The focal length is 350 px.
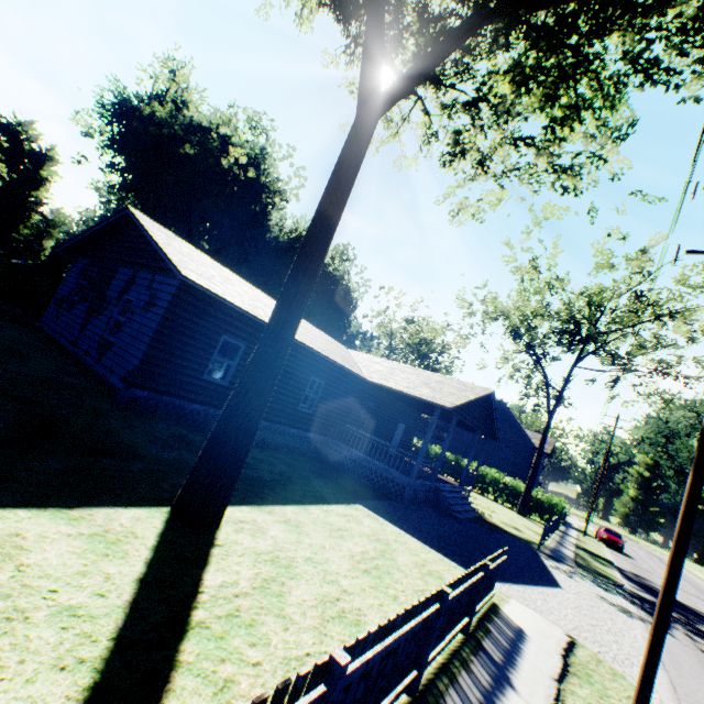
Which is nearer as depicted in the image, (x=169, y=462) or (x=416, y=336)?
(x=169, y=462)

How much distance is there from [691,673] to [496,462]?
37215 millimetres

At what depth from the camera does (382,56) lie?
343 inches

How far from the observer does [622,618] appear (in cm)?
1115

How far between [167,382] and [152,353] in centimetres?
105

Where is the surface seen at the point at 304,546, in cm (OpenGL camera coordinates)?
(-98, -396, -718)

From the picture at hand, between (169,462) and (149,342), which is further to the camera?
(149,342)

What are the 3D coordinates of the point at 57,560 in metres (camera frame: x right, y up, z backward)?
(-3.47, -2.46, -4.16)

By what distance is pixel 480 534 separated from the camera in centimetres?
1531

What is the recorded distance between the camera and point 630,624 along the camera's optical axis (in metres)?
11.0

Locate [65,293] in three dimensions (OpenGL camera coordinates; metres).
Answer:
(-12.69, 2.61, -15.59)

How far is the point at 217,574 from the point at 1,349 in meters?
9.23

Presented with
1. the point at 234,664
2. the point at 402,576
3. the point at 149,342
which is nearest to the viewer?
the point at 234,664

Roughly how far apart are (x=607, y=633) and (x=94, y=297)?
19749mm

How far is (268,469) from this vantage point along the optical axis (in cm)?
1180

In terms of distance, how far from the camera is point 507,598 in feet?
28.5

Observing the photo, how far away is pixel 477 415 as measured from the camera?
20141mm

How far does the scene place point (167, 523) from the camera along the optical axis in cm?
595

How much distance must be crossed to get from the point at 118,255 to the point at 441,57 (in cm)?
1293

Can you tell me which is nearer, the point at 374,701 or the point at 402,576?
the point at 374,701

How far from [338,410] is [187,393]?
27.1ft

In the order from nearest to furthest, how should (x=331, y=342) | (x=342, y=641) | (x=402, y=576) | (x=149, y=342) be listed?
(x=342, y=641) < (x=402, y=576) < (x=149, y=342) < (x=331, y=342)

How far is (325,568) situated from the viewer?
6.63 meters
